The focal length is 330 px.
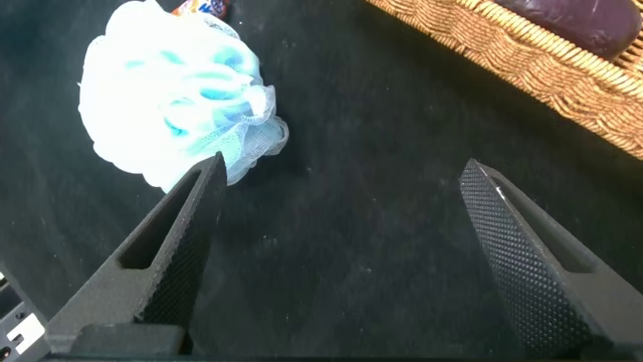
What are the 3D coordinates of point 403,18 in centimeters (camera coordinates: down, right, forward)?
(-13.4, 6.8, 26.1)

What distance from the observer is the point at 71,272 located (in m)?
0.345

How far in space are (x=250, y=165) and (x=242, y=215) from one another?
6.4cm

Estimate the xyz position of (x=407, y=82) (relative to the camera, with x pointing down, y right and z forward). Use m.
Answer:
(-0.081, 0.071, 0.261)

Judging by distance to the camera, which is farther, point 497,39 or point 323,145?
point 323,145

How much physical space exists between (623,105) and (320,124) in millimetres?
195

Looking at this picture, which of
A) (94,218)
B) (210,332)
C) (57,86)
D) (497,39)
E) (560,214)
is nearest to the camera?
(497,39)

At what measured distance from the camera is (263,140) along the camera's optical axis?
244 mm

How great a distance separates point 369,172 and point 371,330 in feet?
0.409

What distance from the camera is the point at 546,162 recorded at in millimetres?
229

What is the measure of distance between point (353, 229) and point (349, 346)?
93 millimetres

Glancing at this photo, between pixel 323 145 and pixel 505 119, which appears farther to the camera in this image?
pixel 323 145

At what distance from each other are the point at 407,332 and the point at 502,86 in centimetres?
19.8

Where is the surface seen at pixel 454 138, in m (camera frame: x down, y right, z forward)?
(-0.035, 0.103, 0.247)

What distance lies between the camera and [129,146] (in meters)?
0.210

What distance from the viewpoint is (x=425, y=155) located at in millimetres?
253

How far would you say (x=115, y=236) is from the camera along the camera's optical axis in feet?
1.082

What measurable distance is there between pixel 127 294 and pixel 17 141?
1.449 feet

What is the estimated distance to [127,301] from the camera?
0.223 feet

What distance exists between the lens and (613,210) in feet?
0.710

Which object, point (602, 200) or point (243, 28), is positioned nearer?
point (602, 200)

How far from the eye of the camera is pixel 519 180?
0.233m

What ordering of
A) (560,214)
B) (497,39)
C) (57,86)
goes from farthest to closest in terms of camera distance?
(57,86) → (560,214) → (497,39)
